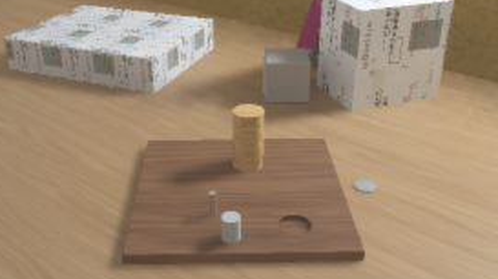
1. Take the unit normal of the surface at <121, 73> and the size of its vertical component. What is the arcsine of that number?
0°
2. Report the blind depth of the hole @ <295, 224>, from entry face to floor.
0.004 m
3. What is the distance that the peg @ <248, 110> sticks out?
0.052 m
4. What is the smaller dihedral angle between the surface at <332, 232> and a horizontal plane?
0°
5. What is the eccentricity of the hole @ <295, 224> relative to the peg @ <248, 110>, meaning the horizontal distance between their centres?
0.094 m
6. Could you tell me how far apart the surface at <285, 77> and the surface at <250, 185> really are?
0.187 m
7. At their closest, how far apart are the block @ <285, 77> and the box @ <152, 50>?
0.111 m
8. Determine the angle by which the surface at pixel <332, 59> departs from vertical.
0°
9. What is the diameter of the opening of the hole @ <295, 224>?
0.024 m
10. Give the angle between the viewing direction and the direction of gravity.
62°
